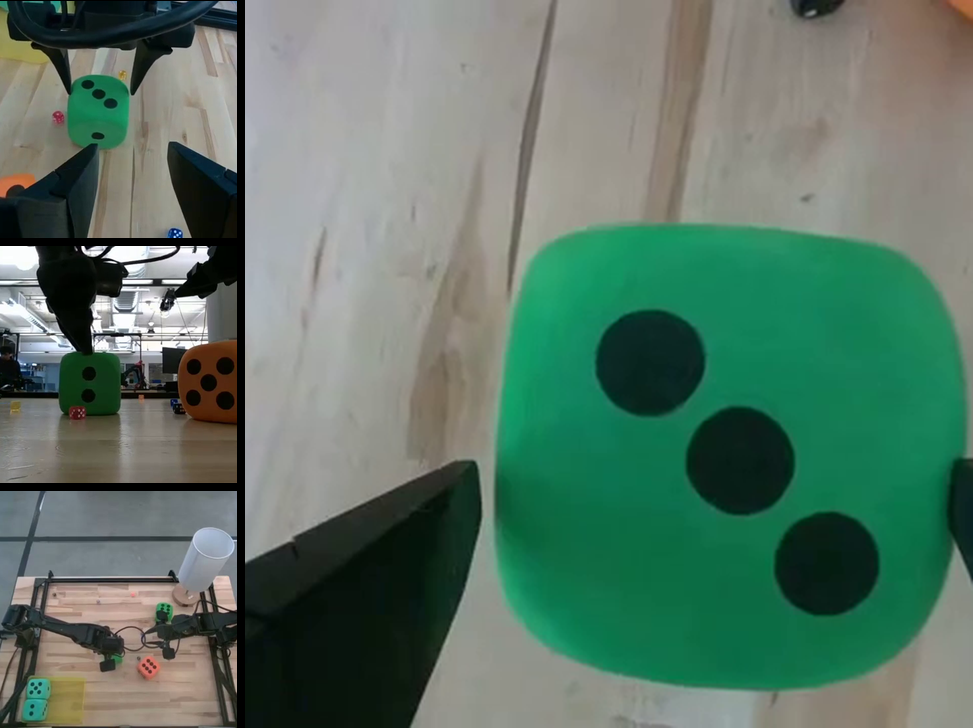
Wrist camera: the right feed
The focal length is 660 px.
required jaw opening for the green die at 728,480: 2.9 inches
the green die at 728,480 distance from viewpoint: 4.1 inches
